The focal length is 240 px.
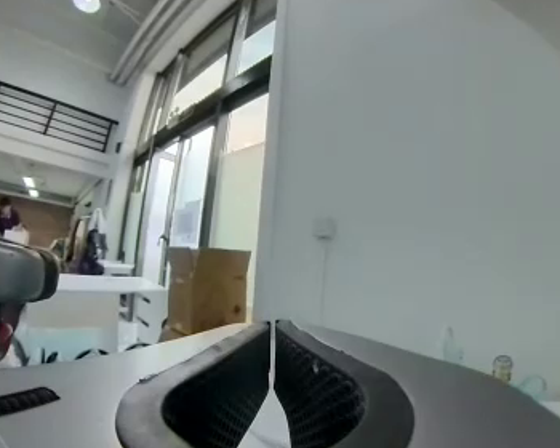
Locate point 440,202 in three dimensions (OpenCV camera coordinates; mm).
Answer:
(546, -66, 739)

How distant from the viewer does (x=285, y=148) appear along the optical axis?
1219 millimetres

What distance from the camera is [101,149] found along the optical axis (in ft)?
13.418

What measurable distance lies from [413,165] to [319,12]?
1.206 meters

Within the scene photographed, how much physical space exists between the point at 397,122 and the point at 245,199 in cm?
130.5

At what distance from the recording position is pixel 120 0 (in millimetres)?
2829

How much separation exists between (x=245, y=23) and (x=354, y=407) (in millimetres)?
3529

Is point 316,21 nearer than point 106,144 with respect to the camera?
Yes

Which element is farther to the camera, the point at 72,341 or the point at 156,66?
the point at 156,66

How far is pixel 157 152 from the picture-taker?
3237mm

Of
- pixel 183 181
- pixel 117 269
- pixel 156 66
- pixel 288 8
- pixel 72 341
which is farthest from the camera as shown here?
pixel 156 66

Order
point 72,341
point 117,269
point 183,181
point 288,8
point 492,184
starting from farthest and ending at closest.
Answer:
1. point 117,269
2. point 183,181
3. point 288,8
4. point 72,341
5. point 492,184

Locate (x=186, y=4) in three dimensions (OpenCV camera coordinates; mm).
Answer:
(-1490, -3509, 2839)

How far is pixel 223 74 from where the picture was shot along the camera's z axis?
7.560 ft

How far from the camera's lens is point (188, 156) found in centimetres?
263.7

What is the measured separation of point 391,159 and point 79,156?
525.8cm

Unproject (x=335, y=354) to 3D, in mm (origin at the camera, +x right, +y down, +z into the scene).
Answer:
(20, 47, 82)

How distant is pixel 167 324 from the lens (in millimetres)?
1144

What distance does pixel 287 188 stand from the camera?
1171mm

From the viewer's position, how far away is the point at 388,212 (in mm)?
855

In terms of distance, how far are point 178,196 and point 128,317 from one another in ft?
5.827

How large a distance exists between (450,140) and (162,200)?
119.61 inches
